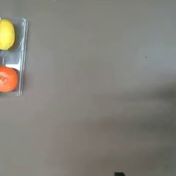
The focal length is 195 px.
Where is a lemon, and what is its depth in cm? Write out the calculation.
Position in the image: (3, 34)
Endpoints: (2, 19), (5, 50)
Size in pixels = sqrt((5 - 2)^2 + (50 - 19)^2) = 31 px
Actual size: about 8.2 cm
Depth = focal length * actual size / size in pixels = 195 * 8.2 / 31 = 51.6 cm
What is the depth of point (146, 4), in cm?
59.5
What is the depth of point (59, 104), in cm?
64.5
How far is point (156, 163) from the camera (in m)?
0.682
